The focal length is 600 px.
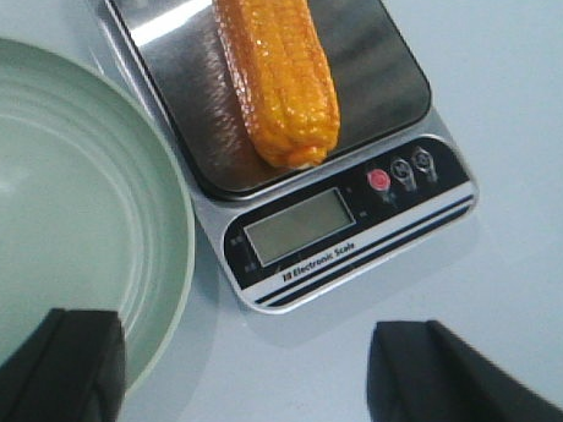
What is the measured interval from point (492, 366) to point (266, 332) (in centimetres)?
21.4

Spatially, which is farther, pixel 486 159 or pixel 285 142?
pixel 486 159

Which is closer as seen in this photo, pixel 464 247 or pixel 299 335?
pixel 299 335

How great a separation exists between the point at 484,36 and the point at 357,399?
0.247 metres

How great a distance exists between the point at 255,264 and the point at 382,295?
3.14 inches

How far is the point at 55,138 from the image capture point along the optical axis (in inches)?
11.38

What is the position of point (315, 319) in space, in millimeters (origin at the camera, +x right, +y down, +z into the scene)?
(17, 56, 307)

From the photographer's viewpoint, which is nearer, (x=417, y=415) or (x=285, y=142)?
(x=417, y=415)

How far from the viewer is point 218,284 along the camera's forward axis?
0.300 metres

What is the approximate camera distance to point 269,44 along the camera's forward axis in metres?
0.259

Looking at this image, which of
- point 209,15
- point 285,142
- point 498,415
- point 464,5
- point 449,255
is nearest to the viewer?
point 498,415

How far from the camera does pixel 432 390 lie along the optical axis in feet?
0.301

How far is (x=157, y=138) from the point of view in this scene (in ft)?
0.916

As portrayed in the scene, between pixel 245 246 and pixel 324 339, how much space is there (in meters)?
0.066

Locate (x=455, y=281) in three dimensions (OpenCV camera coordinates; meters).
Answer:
(0.096, 0.039, 0.336)

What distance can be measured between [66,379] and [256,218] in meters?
0.202

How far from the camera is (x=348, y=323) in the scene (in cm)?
31.1

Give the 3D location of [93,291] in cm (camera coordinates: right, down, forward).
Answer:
(-8.6, 3.7, 27.3)

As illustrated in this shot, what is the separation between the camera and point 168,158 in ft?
0.911

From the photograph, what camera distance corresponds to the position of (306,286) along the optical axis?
285mm

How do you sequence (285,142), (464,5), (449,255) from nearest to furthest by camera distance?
(285,142) < (449,255) < (464,5)

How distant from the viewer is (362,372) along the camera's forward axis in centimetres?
30.5

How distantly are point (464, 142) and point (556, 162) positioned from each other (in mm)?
62
